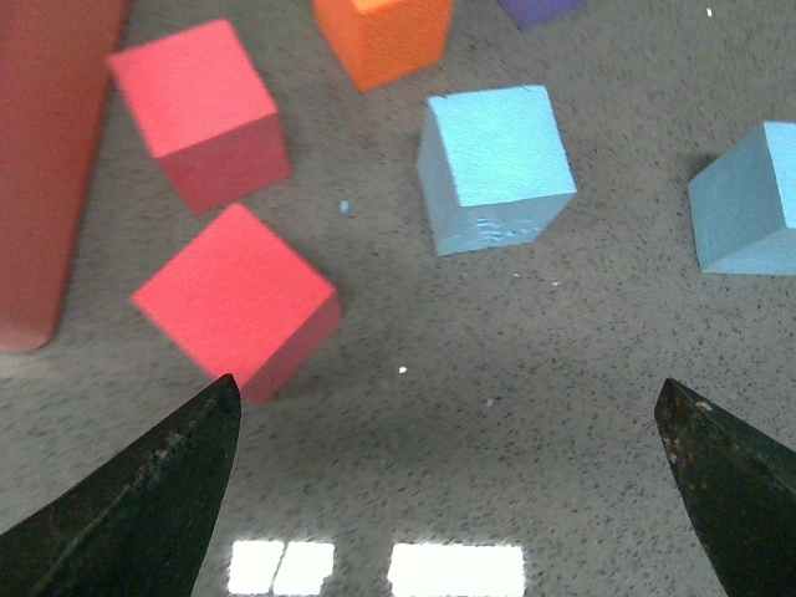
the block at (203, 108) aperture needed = 6 centimeters.
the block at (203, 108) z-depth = 23 centimeters.
